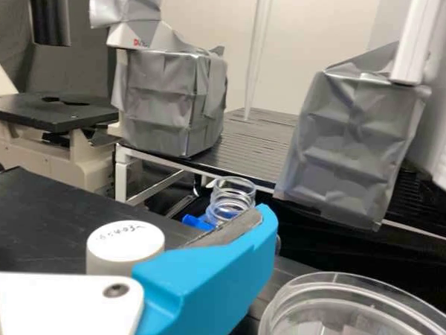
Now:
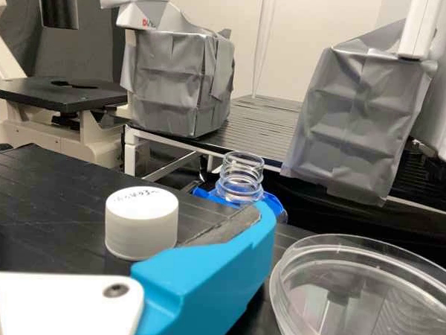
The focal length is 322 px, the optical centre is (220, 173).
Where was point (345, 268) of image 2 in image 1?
[339, 307]
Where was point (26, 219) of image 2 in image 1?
[5, 255]
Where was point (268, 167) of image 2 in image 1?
[261, 188]
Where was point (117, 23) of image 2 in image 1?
[108, 43]
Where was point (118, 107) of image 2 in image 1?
[109, 125]
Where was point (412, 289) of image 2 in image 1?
[408, 331]
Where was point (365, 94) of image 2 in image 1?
[358, 118]
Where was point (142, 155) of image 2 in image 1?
[134, 171]
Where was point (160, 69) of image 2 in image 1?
[152, 89]
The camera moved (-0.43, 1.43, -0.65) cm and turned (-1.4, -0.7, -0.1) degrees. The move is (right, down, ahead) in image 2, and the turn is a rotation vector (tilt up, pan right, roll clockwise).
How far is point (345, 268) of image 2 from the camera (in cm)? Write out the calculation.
Match in image 1: (339, 307)
Lens distortion: small
Corrected for the turn = (339, 307) rotated by (1.4, 0.7, 0.1) degrees = (342, 299)
Disparity in y = 299 − 268 = 31 px
Pixels from centre = 299 − 173 = 126 px
Depth = (focal length × move down − pixels from centre × move ahead) / disparity = (322 × 1.43 − 126 × (-0.65)) / 31 = (460.46 − (-81.9)) / 31 = 542.36 / 31 = 17.5 cm
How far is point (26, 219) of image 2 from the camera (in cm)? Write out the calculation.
Match in image 1: (5, 255)
Lens distortion: small
Corrected for the turn = (5, 255) rotated by (1.4, 0.7, 0.1) degrees = (12, 246)
Disparity in y = 246 − 219 = 27 px
Pixels from centre = 246 − 173 = 73 px
Depth = (focal length × move down − pixels from centre × move ahead) / disparity = (322 × 1.43 − 73 × (-0.65)) / 27 = (460.46 − (-47.45)) / 27 = 507.91 / 27 = 18.8 cm
